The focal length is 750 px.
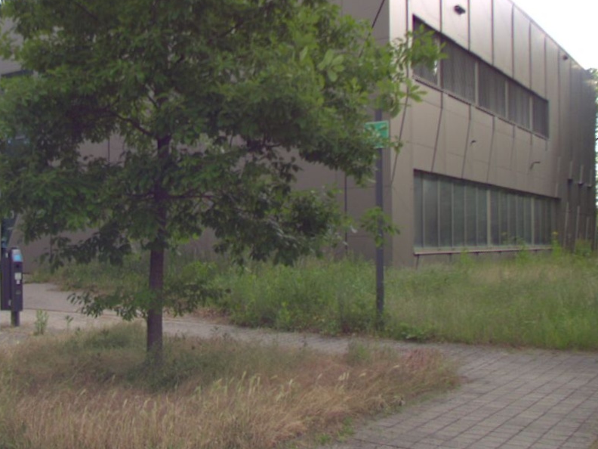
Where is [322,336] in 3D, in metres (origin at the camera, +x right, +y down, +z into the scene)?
(0.30, 1.64, 11.76)

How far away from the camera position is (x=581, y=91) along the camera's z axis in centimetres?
4267

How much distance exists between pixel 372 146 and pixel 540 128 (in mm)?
29557

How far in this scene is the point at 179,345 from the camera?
31.6 feet

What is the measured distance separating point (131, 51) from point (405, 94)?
89.4 inches

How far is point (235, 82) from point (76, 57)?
57.9 inches

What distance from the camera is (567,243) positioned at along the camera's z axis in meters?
38.6

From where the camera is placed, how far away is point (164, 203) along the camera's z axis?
292 inches

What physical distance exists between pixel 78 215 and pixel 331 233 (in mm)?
2921

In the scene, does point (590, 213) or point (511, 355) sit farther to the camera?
point (590, 213)

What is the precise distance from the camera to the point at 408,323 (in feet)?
38.1

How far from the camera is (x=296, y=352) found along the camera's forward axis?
9.09 metres

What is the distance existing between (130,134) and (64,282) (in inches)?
578

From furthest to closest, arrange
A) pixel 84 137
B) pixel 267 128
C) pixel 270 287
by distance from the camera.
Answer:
1. pixel 270 287
2. pixel 84 137
3. pixel 267 128

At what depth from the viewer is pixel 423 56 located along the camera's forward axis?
780cm

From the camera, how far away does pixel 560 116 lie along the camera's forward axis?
37810 millimetres

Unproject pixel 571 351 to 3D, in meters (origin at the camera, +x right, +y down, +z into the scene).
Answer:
(3.33, 1.56, 10.61)

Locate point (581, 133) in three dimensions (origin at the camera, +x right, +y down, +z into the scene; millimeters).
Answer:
(13876, -4521, 42617)

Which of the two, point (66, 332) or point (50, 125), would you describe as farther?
point (66, 332)

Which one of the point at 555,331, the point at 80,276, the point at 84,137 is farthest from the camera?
the point at 80,276

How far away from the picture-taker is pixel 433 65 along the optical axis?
7.77 metres

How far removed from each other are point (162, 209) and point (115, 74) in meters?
1.83

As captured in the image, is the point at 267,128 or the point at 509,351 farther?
the point at 509,351
